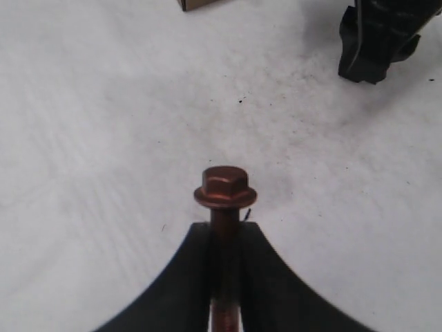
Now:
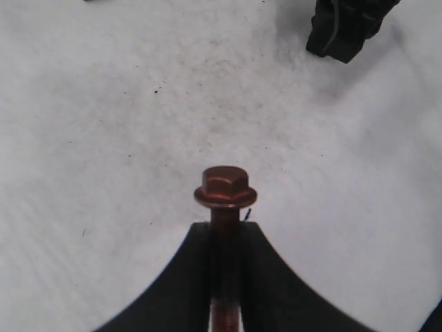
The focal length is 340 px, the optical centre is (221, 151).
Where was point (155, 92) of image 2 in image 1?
[240, 101]
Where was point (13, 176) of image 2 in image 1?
[108, 167]
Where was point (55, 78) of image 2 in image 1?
[152, 82]
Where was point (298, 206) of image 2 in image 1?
[377, 233]
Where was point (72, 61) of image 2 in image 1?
[167, 68]
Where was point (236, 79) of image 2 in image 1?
[321, 94]
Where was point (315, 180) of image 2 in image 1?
[398, 208]
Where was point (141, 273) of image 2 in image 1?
hidden
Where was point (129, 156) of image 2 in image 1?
[210, 161]
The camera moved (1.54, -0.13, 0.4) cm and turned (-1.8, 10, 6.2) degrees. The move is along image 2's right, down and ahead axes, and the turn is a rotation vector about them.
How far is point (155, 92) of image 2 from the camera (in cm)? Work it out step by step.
Match in image 1: (240, 101)
Lens distortion: small
Without the rotation = (240, 101) rotated by (1.8, -10, -6.2) degrees = (174, 91)
Parallax in x = 174 - 155 = 19 px
Pixels from centre = 174 - 221 = -47 px
Depth = (focal length · move right - pixels from centre · move ahead) / parallax = (340 · 1.54 - (-47) · 0.4) / 19 = (523.6 - (-18.8)) / 19 = 542.4 / 19 = 28.5 cm
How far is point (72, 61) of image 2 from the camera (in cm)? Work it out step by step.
Match in image 1: (167, 68)
Lens distortion: small
Without the rotation = (167, 68) rotated by (1.8, -10, -6.2) degrees = (93, 62)
Parallax in x = 93 - 72 = 21 px
Pixels from centre = 93 - 221 = -128 px
Depth = (focal length · move right - pixels from centre · move ahead) / parallax = (340 · 1.54 - (-128) · 0.4) / 21 = (523.6 - (-51.2)) / 21 = 574.8 / 21 = 27.4 cm
